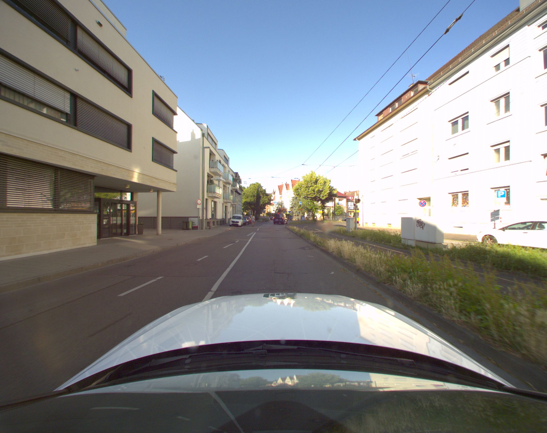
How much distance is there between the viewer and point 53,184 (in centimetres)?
816

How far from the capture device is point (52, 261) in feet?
22.1

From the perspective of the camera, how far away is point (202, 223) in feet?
71.8

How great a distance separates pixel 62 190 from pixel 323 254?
36.1ft

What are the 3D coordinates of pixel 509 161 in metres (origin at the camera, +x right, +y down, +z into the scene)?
(15.21, -3.51, 13.44)

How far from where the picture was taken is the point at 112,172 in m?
10.1

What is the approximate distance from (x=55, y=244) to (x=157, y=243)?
3.96 m

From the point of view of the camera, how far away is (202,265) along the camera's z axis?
665cm

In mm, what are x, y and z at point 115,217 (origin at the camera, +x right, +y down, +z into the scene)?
(-10852, 165, 13698)

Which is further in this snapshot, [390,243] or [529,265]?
[390,243]

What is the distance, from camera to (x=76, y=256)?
767cm

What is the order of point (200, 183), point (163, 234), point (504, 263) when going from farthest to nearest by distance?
point (200, 183) > point (163, 234) > point (504, 263)

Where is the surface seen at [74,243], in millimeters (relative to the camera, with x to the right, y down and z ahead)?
(-8813, 1199, 8874)

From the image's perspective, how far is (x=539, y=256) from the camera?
212 inches

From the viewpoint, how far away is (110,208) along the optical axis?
1312 centimetres

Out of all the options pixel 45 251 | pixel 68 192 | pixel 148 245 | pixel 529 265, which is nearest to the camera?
pixel 529 265

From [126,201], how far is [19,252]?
7.94 m

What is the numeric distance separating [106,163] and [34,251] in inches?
178

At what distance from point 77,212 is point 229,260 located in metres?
7.61

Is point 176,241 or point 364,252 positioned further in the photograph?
point 176,241

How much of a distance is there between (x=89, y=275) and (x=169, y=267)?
2.05m

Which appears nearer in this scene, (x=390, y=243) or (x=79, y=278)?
(x=79, y=278)

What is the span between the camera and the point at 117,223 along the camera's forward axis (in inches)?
543
